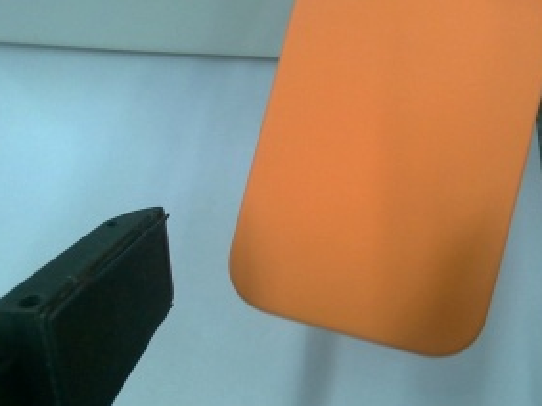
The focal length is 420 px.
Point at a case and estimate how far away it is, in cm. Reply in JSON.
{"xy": [397, 159], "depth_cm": 10.9}
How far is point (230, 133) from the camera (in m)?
0.24
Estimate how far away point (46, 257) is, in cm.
21.1
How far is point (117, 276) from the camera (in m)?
0.07
